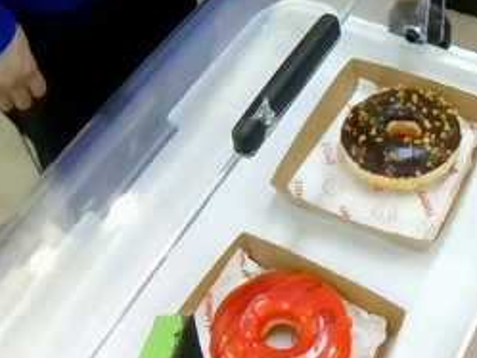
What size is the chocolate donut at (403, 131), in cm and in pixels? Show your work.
True size ≈ 9.1 cm
Opposite edges: (341, 138), (460, 138)
Size in the image = 460 − 341 = 119 px
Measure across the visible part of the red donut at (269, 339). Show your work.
True size ≈ 8.8 cm
Opposite edges: (211, 339), (351, 339)
Size in the image = 351 − 211 = 140 px
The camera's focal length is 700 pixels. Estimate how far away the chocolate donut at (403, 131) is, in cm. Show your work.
Distance = focal length × true size ÷ size in the image = 700 × 9.1 ÷ 119 = 53.5 cm
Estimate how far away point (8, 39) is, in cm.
69.0
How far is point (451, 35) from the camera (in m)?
0.59
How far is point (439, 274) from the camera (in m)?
0.48
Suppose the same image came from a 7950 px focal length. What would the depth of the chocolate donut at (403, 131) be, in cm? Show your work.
Distance = focal length × true size ÷ size in the image = 7950 × 9.1 ÷ 119 = 607.9 cm
